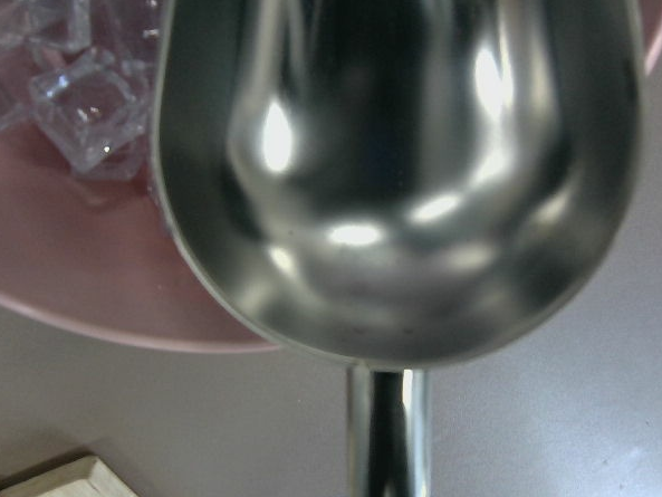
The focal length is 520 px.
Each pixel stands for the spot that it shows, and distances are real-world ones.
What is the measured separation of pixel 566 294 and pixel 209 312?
92 millimetres

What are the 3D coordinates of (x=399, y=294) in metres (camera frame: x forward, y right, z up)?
(0.115, 0.015, -0.010)

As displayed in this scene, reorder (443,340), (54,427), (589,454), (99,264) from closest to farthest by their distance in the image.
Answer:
(443,340), (99,264), (54,427), (589,454)

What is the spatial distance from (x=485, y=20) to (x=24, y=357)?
0.248 meters

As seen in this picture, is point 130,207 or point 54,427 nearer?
point 130,207

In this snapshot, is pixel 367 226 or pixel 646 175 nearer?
pixel 367 226

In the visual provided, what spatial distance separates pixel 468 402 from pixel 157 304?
0.215 meters

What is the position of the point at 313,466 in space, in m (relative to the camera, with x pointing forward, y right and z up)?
(0.308, -0.011, -0.130)

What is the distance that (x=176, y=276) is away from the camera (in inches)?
5.95

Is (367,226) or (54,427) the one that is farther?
(54,427)

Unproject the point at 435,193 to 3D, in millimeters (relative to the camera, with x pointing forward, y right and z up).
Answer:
(118, 24, 13)

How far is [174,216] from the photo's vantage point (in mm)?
108

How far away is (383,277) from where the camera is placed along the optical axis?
0.382 feet

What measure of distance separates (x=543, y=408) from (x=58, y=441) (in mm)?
274

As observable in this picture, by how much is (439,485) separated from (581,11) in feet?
0.991

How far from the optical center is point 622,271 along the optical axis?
0.269 m

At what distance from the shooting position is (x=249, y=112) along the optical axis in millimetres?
116

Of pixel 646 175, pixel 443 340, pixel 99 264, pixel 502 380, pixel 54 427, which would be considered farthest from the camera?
pixel 502 380

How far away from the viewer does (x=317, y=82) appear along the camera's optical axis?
0.115m

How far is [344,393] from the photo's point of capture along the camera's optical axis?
28.9 cm

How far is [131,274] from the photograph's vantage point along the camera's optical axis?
0.149m

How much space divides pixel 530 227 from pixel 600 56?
0.125 ft

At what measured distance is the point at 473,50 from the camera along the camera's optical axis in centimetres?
11.2
